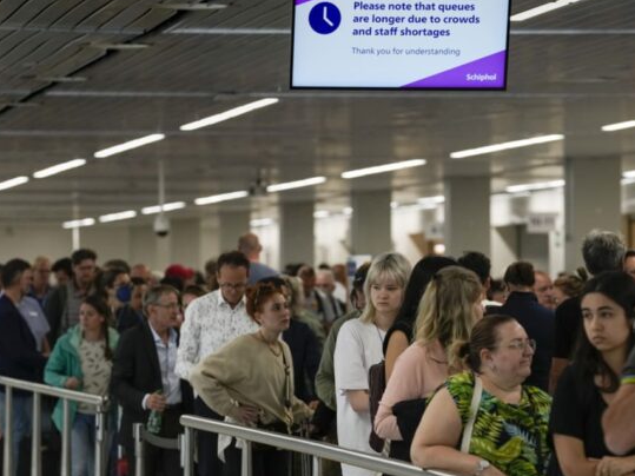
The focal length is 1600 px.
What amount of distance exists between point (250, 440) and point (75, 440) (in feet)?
11.5

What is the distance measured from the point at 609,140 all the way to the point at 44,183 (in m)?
11.6

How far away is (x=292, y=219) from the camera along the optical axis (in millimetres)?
38422

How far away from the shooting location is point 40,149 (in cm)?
2172

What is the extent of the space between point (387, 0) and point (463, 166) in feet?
59.9

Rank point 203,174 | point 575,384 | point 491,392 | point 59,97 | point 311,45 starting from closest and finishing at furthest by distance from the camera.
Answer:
point 575,384 < point 491,392 < point 311,45 < point 59,97 < point 203,174

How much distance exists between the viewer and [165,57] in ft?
42.7

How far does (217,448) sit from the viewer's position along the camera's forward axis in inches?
312

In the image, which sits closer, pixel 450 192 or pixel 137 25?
pixel 137 25

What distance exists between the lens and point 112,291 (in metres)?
13.5

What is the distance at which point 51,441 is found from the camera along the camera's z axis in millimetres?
10544

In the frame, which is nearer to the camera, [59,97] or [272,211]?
[59,97]

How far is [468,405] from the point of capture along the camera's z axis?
5183 mm

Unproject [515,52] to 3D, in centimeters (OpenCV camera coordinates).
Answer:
(159, -149, 1288)

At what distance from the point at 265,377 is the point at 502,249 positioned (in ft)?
115

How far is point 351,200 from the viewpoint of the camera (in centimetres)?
3471

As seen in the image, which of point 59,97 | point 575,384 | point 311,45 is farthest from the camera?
point 59,97

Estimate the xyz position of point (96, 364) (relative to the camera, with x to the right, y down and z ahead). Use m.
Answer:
(-1.43, 0.82, 10.38)

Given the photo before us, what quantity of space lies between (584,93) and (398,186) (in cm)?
1679

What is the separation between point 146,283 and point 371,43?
4.48 metres

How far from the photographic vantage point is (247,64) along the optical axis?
13.5 meters

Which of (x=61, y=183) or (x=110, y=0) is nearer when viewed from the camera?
(x=110, y=0)

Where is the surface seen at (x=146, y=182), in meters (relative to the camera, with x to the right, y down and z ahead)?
(-3.18, -1.04, 29.87)
